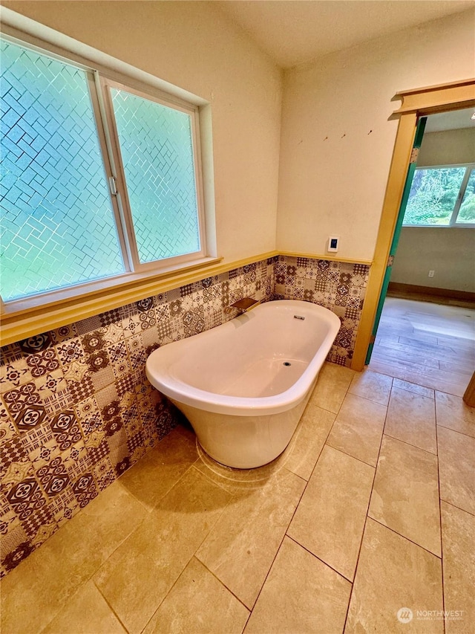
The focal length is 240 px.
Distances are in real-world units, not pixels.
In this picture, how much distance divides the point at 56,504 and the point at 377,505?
4.92 ft

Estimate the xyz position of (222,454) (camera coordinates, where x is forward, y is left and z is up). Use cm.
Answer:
(134, 8, -75)

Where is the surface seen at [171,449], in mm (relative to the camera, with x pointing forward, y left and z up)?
(1479, 398, -801)

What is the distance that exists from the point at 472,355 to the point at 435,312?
3.85 ft

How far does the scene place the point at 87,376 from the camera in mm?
1083

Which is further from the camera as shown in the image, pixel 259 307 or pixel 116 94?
pixel 259 307

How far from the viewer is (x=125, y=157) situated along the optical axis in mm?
1168

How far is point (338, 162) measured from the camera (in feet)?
5.95

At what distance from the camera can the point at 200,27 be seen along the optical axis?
3.91 ft

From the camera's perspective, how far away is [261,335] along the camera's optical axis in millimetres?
2061

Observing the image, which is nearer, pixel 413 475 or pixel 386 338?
pixel 413 475

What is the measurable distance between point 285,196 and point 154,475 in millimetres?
2231

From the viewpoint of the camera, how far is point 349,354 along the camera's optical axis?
7.21 feet

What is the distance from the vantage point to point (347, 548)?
1042 millimetres

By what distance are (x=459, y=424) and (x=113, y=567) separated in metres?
2.09

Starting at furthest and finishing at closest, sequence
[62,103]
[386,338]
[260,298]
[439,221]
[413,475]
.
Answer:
[439,221] > [386,338] > [260,298] > [413,475] > [62,103]

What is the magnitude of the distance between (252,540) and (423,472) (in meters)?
0.99

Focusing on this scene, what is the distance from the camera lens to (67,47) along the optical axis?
887 mm

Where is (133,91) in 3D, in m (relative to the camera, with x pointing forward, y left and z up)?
(1.12, 0.48, 1.03)

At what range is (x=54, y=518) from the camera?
109cm

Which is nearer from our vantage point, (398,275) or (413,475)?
(413,475)

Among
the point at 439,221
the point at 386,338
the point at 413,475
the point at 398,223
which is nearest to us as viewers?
the point at 413,475

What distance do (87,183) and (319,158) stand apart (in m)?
1.64
